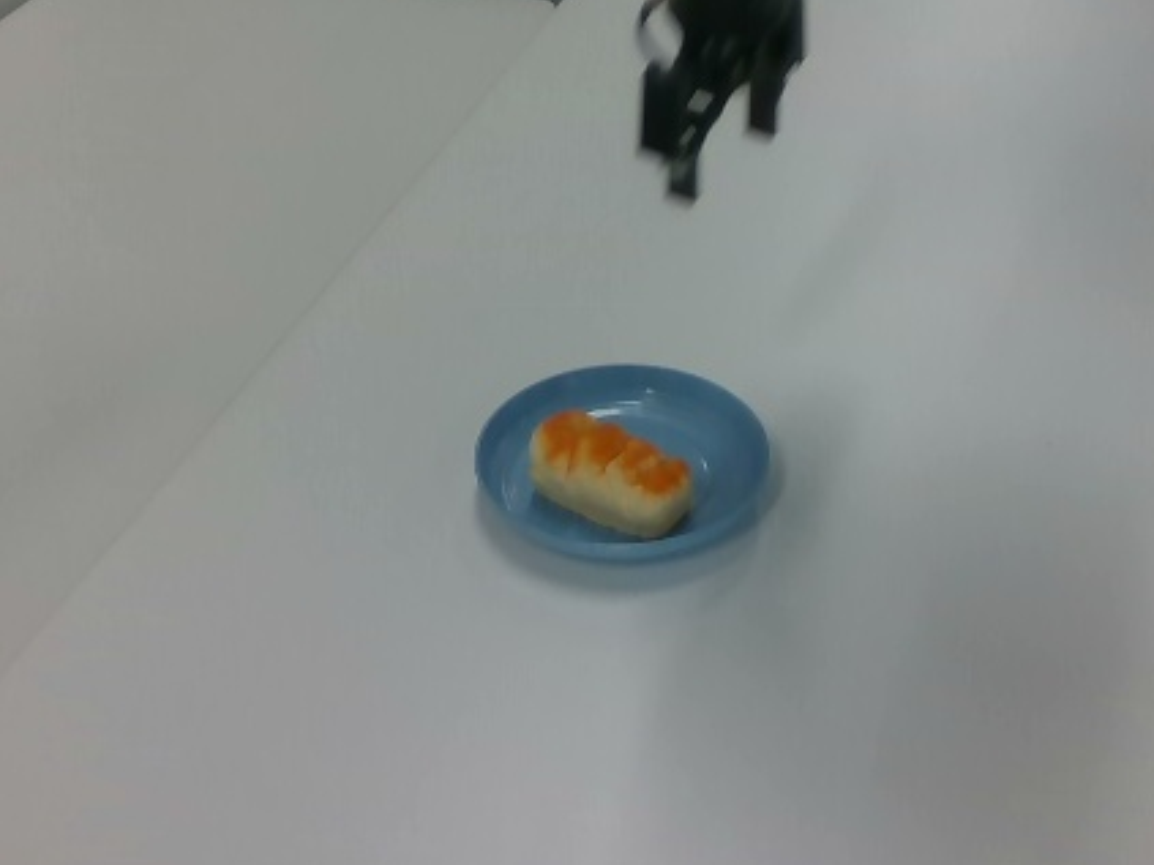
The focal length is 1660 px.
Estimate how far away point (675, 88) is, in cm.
98.3
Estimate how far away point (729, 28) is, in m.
0.982
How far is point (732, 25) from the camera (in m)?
0.980
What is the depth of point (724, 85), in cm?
101.4
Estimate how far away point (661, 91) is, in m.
0.991
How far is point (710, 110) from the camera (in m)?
1.015
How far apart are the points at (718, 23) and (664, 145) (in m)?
0.080
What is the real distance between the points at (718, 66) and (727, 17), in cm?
4.1
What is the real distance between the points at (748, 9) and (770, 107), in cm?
13.1
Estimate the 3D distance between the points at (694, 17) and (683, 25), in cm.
1.2
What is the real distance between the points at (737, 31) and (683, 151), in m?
0.083
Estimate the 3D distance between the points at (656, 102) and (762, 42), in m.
0.083
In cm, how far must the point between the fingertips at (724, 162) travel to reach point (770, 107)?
4.9
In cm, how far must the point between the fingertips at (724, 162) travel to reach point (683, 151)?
7.0
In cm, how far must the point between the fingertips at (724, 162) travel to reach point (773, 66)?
7.1
